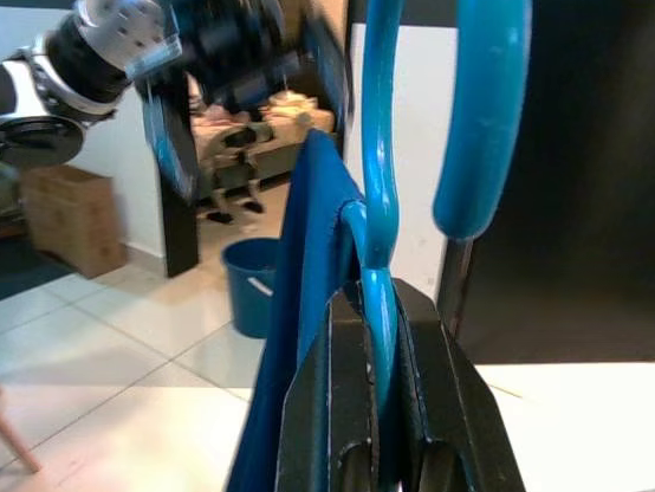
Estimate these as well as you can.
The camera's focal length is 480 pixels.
> I'd like to know the distance between the blue stem seen at (380, 188) and pixel (441, 422).
approximately 4.0 cm
> Need depth of the blue stem seen at (380, 188) from the camera.
approximately 8.5 cm
> How much is the distance from pixel (371, 319) to pixel (374, 11)?
approximately 5.3 cm
> How much distance separates the camera from pixel (371, 319)?
approximately 8.2 cm
> Who's closer to the camera, pixel (175, 109) or pixel (441, 422)?
pixel (441, 422)
